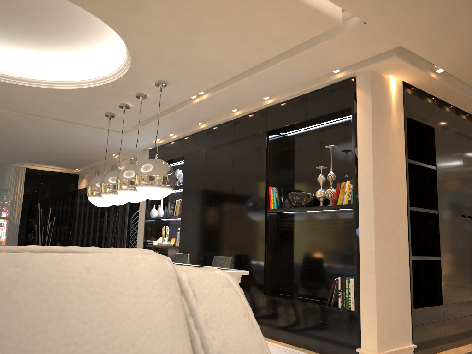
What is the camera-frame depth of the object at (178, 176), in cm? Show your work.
Edges: (179, 169), (179, 185)
Physical size across the line of sight ≈ 27.1 cm
Apparent size = 185 - 169 = 16 px
Focal length ≈ 410 px
Distance = focal length * physical size / apparent size = 410 * 27.1 / 16 = 694.4 cm
